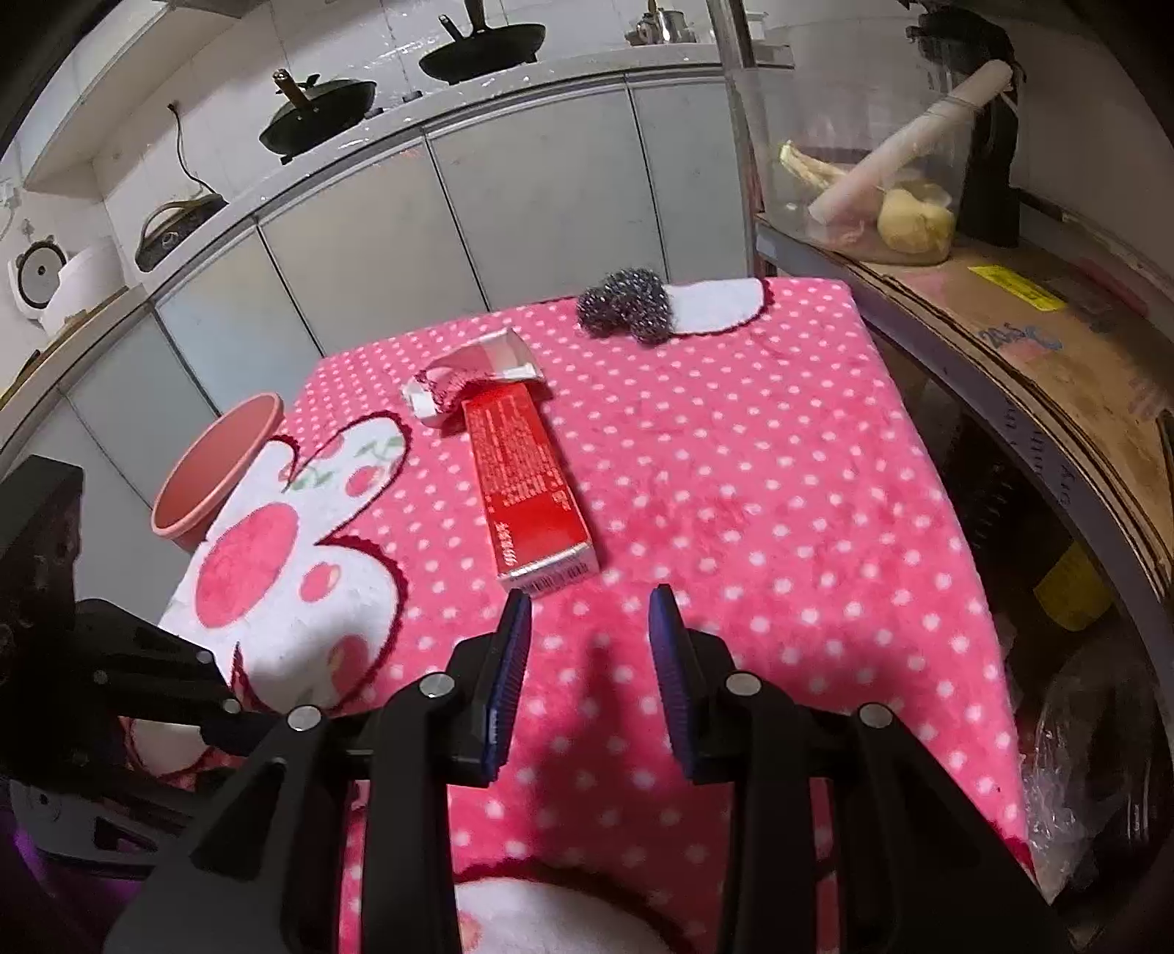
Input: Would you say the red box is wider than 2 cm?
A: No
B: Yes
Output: B
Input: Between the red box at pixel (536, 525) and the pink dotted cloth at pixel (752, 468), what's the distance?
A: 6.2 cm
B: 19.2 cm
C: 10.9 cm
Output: C
